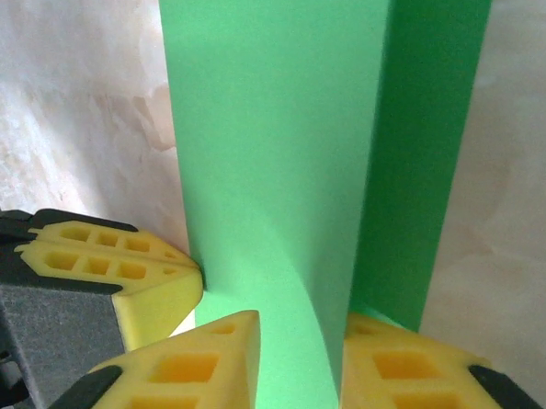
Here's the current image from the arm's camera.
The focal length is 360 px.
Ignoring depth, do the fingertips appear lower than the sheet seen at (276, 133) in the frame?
Yes.

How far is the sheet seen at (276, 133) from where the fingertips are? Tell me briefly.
Distance from the claw tips to the sheet seen at (276, 133) is estimated at 2.1 in.

